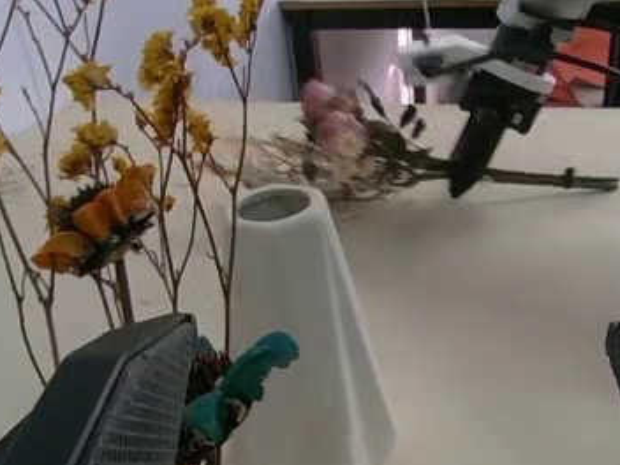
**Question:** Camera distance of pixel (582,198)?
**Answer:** around 0.589 meters

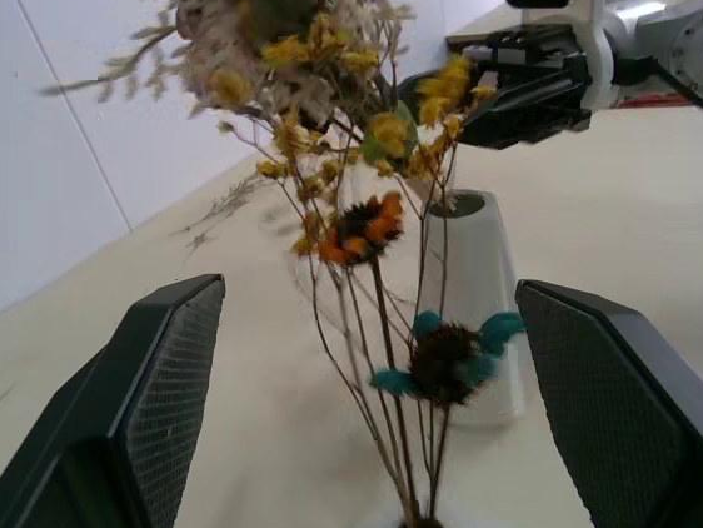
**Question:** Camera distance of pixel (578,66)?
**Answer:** around 0.279 meters

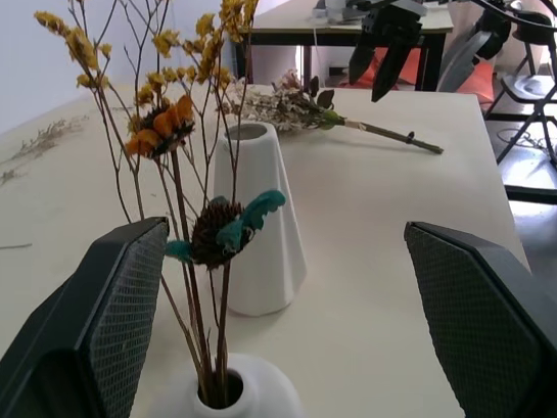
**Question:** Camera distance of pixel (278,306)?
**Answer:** around 0.332 meters

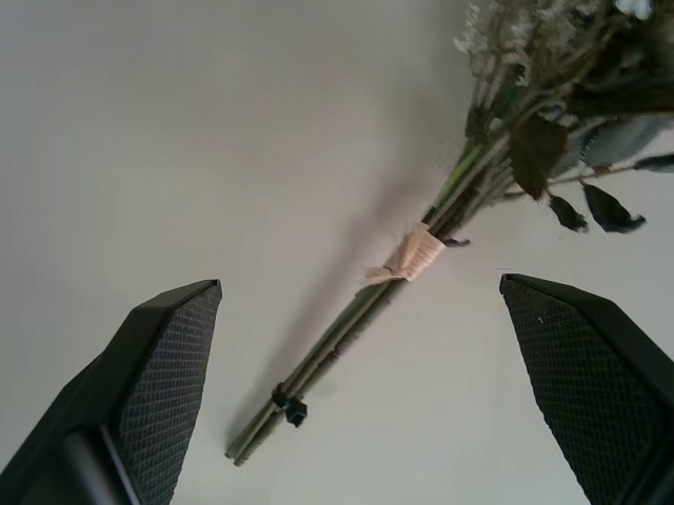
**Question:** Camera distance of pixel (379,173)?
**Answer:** around 0.186 meters

